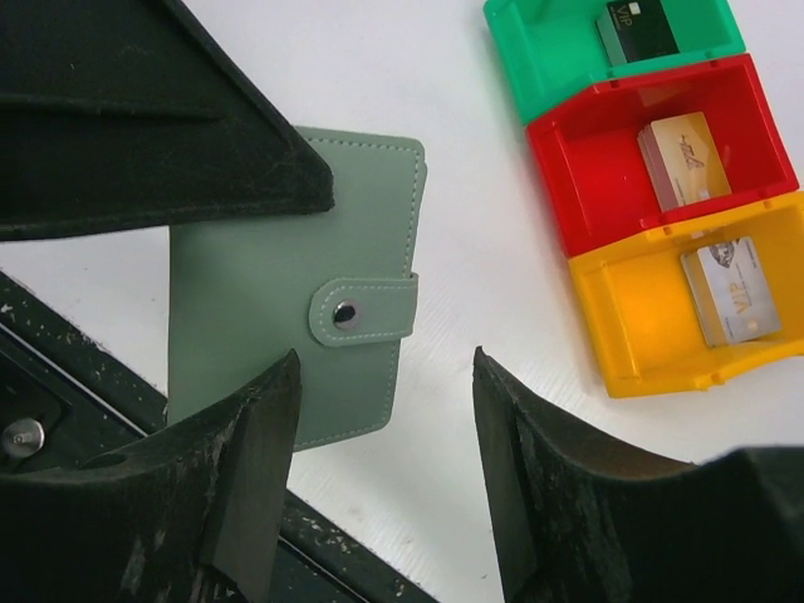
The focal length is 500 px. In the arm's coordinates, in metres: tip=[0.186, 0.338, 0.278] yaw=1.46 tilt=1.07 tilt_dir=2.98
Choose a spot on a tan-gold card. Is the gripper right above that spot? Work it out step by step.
Tan-gold card: at (685, 156)
Where the gripper would land: (382, 373)
Gap right in the picture ≈ 0.276 m
Gap up in the picture ≈ 0.200 m
Picture right, in the arm's axes = (cos(yaw), sin(yaw)) = (cos(1.46), sin(1.46)) = (0.111, 0.994)
Picture up, in the arm's axes = (-sin(yaw), cos(yaw)) = (-0.994, 0.111)
Move = gap right × picture right + gap up × picture up = 0.276 × (0.111, 0.994) + 0.200 × (-0.994, 0.111) = (-0.168, 0.297) m
Target = tip + move = (0.186, 0.338) + (-0.168, 0.297) = (0.018, 0.635) m
Distance to move = √((-0.168)² + 0.297²) = 0.341 m
Lined up (within 0.02 m)? 0.341 ≥ 0.02, so no
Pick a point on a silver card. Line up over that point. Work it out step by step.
Silver card: at (733, 292)
Where the gripper would land: (382, 373)
Gap right in the picture ≈ 0.307 m
Gap up in the picture ≈ 0.077 m
Picture right, in the arm's axes = (cos(yaw), sin(yaw)) = (cos(1.46), sin(1.46)) = (0.111, 0.994)
Picture up, in the arm's axes = (-sin(yaw), cos(yaw)) = (-0.994, 0.111)
Move = gap right × picture right + gap up × picture up = 0.307 × (0.111, 0.994) + 0.077 × (-0.994, 0.111) = (-0.042, 0.314) m
Target = tip + move = (0.186, 0.338) + (-0.042, 0.314) = (0.144, 0.652) m
Distance to move = √((-0.042)² + 0.314²) = 0.317 m
Lined up before the move (within 0.02 m)? 0.317 ≥ 0.02, so no
